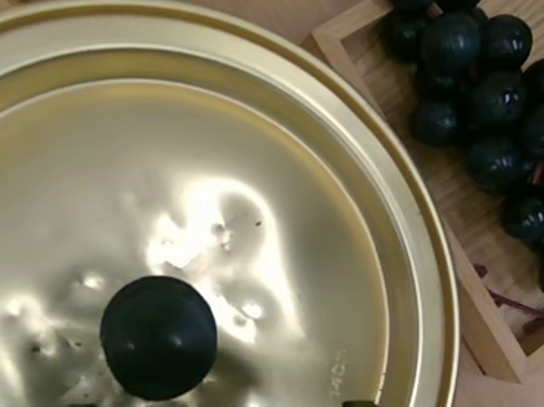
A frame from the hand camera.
Question: Taking horizontal pixel position as a number rising toward the right, does the shiny round gold metal lid score lower than the black knob?
[a] no [b] yes
Answer: b

Question: Scanning the image left to right, which of the black knob or the shiny round gold metal lid would the arm reach last?
[a] the shiny round gold metal lid [b] the black knob
Answer: b

Question: Suppose you tipped the photo onto its side so its top edge faced right. Which of the shiny round gold metal lid or the black knob would sit nearer the left edge?
[a] the shiny round gold metal lid [b] the black knob
Answer: b

